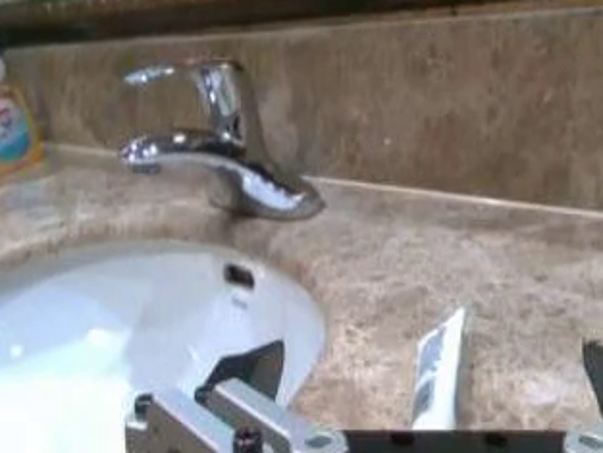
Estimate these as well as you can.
distance from camera to the spot at pixel (174, 51) = 33.2 in
sensor-to-spot at pixel (451, 8) distance = 20.6 in
the spot at pixel (451, 8)–the spot at pixel (384, 139) distance = 4.9 in
the spot at pixel (419, 137) z distance from camera = 22.6 in
